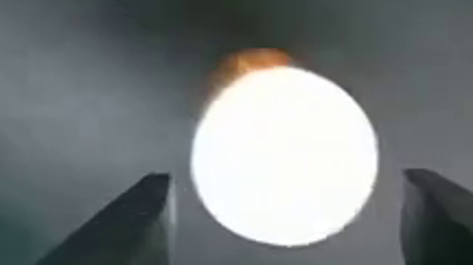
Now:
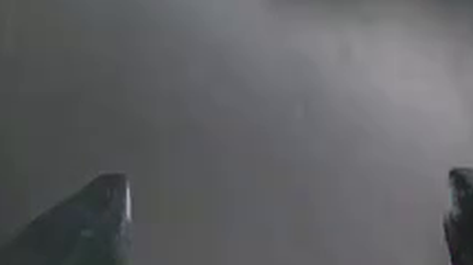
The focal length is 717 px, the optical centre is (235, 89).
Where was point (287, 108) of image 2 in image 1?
out of view
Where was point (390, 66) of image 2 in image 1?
out of view
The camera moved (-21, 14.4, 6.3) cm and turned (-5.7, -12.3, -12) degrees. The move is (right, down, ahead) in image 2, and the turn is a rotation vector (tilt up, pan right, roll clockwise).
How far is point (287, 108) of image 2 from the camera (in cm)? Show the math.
Same point in image 1: out of view, so can't triangulate
Depth ≈ 28.1 cm
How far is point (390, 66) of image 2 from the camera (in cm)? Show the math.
Same point in image 1: out of view, so can't triangulate
Depth ≈ 26.8 cm
